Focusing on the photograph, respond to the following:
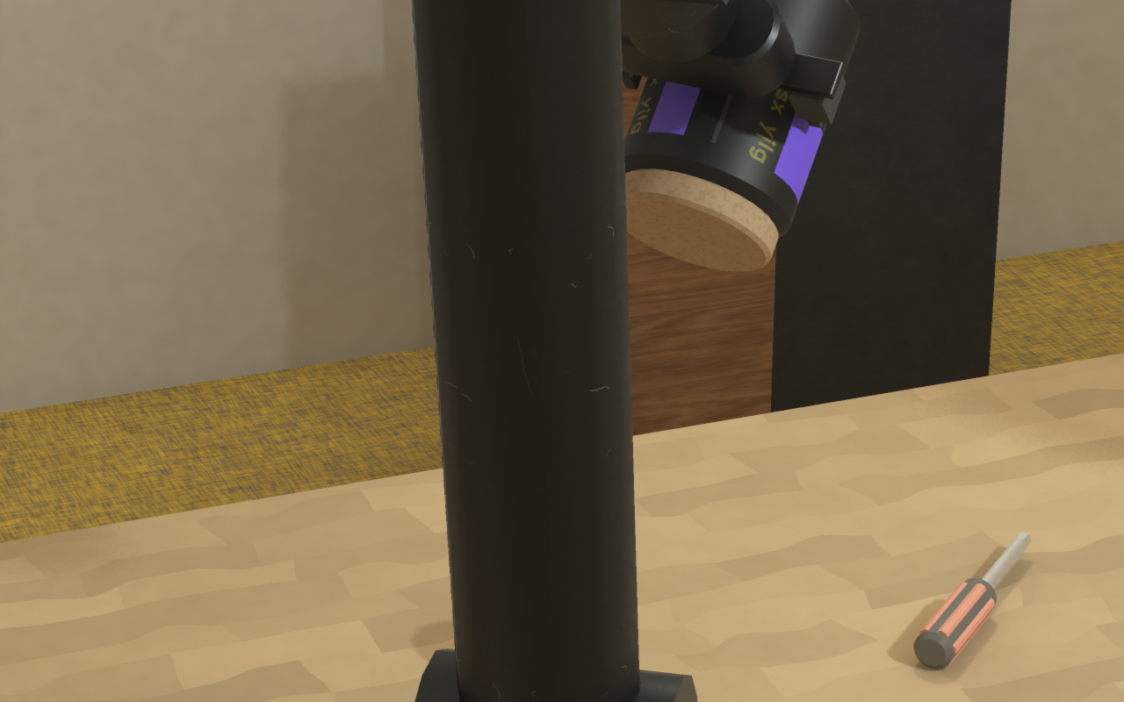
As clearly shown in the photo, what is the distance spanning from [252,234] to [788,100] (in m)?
2.89

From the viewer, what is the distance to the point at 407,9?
433.8 cm

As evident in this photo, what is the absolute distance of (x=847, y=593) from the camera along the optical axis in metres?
1.83

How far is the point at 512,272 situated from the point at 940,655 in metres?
0.69

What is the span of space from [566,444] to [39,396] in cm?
325.1

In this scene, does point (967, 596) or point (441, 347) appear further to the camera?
point (967, 596)

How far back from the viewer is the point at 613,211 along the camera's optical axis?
111.9 cm

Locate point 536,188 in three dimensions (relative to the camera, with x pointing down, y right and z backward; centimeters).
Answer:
(-5.4, -0.8, -109.3)

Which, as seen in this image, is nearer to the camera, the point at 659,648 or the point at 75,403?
the point at 659,648

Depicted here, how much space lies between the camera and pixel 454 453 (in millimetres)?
1171

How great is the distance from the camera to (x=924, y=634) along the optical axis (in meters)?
1.74

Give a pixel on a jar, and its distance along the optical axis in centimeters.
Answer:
(728,155), 150.9 centimeters

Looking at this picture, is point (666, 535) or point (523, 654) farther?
point (666, 535)

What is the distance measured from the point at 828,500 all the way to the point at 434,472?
9.40 inches

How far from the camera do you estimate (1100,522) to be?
1.92m

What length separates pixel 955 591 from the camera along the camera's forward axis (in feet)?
5.86

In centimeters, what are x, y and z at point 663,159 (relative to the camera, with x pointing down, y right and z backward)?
(-8.9, 4.7, -151.5)

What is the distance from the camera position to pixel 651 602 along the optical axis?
182.2 centimetres
